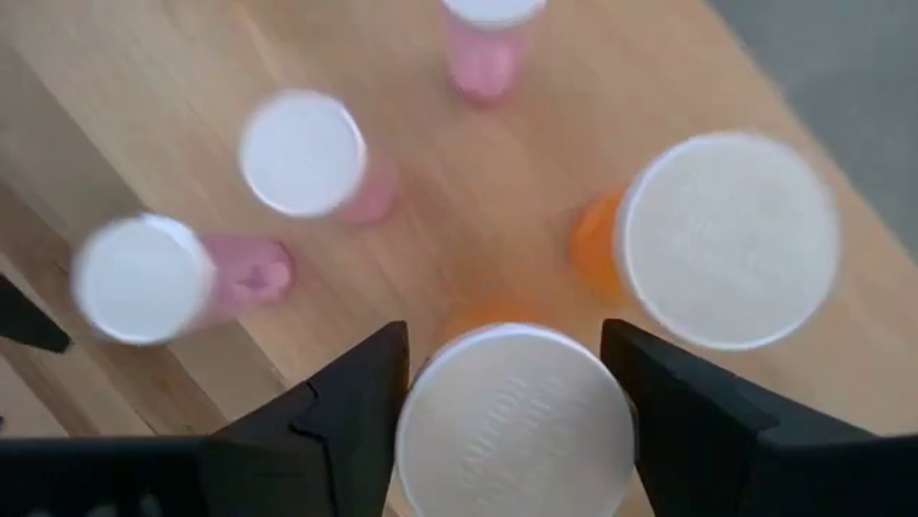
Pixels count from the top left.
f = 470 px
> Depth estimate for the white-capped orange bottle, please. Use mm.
78 millimeters
